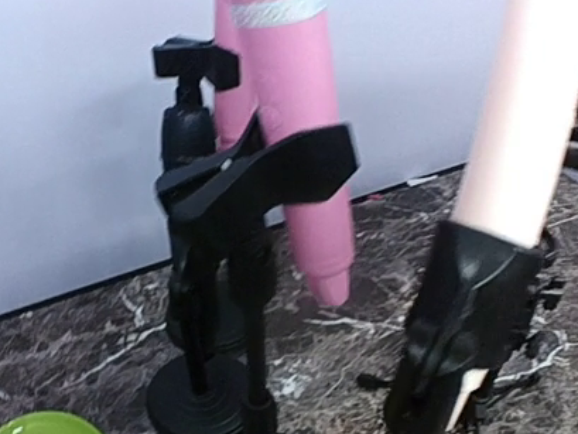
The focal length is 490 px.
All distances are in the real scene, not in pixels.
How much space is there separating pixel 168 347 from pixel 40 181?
241mm

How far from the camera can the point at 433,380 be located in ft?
0.452

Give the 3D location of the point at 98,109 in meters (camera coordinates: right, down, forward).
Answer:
(-0.212, -0.122, 0.505)

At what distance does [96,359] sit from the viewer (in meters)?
0.489

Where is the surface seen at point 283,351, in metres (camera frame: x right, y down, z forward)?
(-0.005, 0.144, 0.508)

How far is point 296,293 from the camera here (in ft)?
1.912

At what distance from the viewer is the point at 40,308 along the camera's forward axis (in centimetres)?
54.8

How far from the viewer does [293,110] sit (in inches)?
7.16

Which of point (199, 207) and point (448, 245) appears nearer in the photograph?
point (448, 245)

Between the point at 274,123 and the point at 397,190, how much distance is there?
619mm

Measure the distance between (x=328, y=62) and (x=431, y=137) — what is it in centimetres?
67.7

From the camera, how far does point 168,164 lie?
349mm

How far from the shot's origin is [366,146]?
742 mm

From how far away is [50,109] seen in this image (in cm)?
47.6

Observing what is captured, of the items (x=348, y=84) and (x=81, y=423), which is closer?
(x=81, y=423)

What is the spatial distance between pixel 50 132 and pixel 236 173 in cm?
39.4

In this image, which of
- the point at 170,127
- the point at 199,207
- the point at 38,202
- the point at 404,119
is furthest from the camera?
the point at 404,119

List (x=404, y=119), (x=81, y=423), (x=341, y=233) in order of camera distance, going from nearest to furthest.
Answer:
(x=341, y=233)
(x=81, y=423)
(x=404, y=119)

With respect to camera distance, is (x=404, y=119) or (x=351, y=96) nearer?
(x=351, y=96)

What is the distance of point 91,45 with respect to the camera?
1.529 ft

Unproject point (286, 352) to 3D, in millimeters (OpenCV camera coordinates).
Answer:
(-2, 145, 508)

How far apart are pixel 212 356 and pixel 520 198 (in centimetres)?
38.9

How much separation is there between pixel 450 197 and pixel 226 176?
0.647 metres
